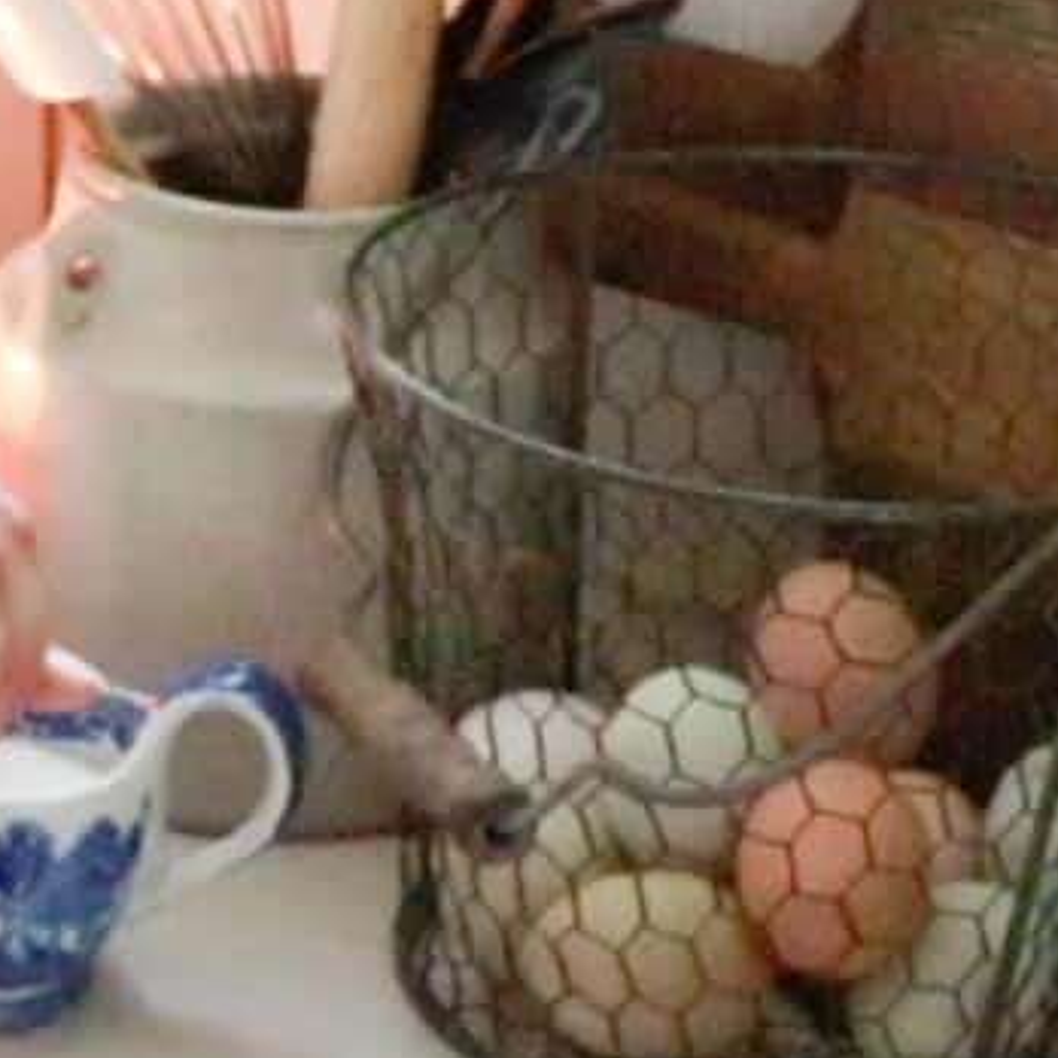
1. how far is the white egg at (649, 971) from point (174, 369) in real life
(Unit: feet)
The white egg at (649, 971) lies at a distance from point (174, 369) of about 0.6 feet.
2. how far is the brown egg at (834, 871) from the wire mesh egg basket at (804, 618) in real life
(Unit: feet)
The brown egg at (834, 871) lies at a distance from the wire mesh egg basket at (804, 618) of about 0.2 feet.
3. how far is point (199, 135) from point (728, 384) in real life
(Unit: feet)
Point (199, 135) lies at a distance from point (728, 384) of about 0.5 feet.
